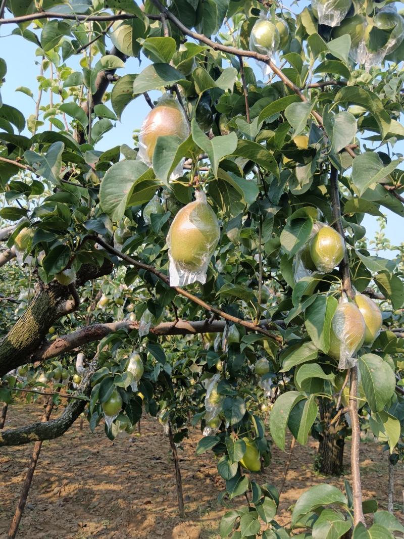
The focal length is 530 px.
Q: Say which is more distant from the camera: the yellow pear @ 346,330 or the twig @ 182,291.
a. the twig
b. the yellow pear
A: a. the twig
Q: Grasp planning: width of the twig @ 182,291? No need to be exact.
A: 1 centimetre
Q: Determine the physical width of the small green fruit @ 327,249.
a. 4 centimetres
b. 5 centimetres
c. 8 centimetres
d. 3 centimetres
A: c. 8 centimetres
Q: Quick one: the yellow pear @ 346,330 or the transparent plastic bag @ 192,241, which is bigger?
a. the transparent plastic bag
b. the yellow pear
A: a. the transparent plastic bag
